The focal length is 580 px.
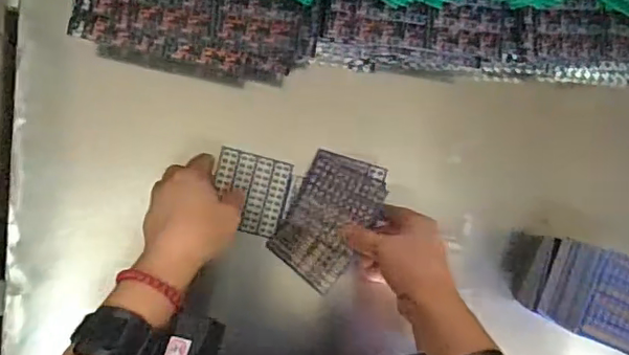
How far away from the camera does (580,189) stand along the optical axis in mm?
736

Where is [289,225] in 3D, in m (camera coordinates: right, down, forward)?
(-0.024, 0.046, 0.560)

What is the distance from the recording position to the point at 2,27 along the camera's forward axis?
514 mm

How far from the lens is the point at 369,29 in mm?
536

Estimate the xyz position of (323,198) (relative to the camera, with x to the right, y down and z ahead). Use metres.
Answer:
(0.009, 0.020, 0.546)

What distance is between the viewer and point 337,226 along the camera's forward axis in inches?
21.19

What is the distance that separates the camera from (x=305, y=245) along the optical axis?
54.6cm

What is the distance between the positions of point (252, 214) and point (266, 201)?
0.018 metres

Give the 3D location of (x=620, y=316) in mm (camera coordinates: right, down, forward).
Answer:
(252, 115, 487)

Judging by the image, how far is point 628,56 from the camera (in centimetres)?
58.5

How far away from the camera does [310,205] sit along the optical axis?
0.549m

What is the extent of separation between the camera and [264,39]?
52.5 cm

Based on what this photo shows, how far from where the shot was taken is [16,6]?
525mm

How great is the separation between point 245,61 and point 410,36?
0.156m

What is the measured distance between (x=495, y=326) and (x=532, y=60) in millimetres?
405

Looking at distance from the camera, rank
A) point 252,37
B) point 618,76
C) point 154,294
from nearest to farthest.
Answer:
point 154,294 < point 252,37 < point 618,76

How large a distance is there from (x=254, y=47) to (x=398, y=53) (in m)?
0.136

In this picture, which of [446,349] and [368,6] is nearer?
[446,349]

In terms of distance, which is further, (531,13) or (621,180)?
(621,180)

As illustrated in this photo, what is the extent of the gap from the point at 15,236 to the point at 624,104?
677mm

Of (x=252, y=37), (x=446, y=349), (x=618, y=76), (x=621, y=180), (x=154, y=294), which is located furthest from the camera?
(x=621, y=180)

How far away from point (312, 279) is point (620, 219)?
1.301 feet

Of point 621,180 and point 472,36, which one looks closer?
point 472,36
